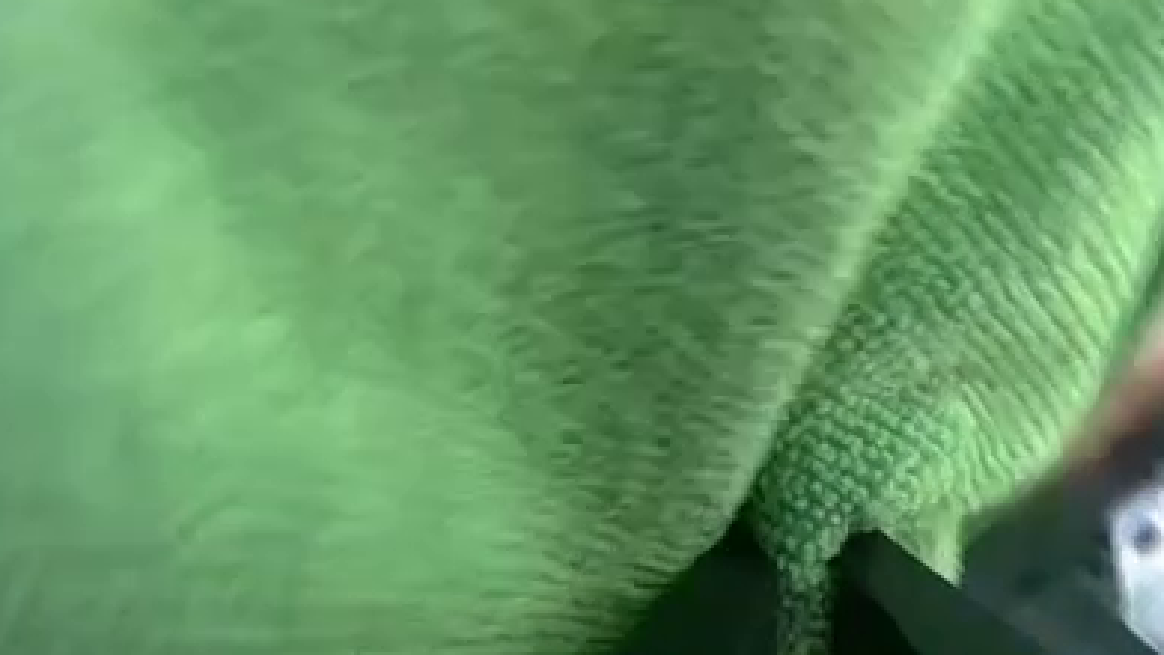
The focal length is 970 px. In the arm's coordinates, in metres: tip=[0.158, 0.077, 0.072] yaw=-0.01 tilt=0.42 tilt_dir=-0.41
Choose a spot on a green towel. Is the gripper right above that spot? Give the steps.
Green towel: pixel (653, 257)
Spot straight below the gripper: (590, 285)
Offset right in the picture: about -0.011 m (as if seen from straight overhead; perspective puts the point's pixel right of the landing spot)
Offset up in the picture: about 0.033 m
Picture right, in the arm's axes = (cos(yaw), sin(yaw)) = (cos(-0.01), sin(-0.01)) = (1.000, -0.010)
Picture up, in the arm's axes = (-sin(yaw), cos(yaw)) = (0.010, 1.000)
Move = offset right * picture right + offset up * picture up = -0.011 * (1.000, -0.010) + 0.033 * (0.010, 1.000) = (-0.011, 0.033) m
Target = tip + move = (0.158, 0.077) + (-0.011, 0.033) = (0.147, 0.110) m
Distance to move = sqrt((-0.011)^2 + 0.033^2) = 0.035 m
Lined up (within 0.02 m)? 0.035 >= 0.02, so no
